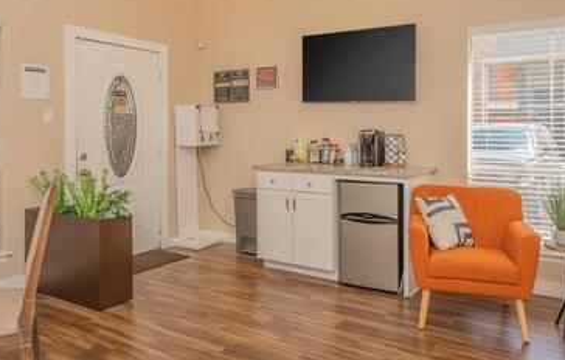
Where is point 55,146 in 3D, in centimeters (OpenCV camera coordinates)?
(-199, -31, 442)

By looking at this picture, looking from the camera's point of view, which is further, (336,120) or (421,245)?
(336,120)

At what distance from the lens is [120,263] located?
380 centimetres

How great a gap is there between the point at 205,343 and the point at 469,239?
1917 mm

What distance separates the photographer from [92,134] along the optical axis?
4.73 m

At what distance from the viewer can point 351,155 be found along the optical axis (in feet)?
15.1

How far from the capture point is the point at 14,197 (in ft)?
13.7

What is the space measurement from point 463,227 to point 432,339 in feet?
2.67

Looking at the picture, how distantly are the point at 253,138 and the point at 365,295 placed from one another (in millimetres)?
2261

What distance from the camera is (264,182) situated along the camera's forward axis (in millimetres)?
4564

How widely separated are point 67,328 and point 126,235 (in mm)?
753

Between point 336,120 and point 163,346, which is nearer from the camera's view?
point 163,346

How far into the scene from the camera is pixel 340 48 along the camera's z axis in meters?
4.57

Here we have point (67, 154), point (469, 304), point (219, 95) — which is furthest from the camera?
point (219, 95)

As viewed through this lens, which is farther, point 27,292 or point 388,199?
point 388,199

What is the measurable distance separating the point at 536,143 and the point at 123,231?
10.7 ft

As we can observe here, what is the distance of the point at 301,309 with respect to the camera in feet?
12.1

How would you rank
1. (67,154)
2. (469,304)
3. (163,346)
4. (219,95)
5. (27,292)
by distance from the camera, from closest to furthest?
(27,292) < (163,346) < (469,304) < (67,154) < (219,95)

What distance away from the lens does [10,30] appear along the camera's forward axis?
3993 millimetres

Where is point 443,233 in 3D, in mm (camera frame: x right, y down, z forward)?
(1110, 361, 3368)

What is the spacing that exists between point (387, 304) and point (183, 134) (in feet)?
9.66

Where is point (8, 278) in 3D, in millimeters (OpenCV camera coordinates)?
(-2196, 777, 4163)

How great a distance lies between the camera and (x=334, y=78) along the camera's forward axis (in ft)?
15.2
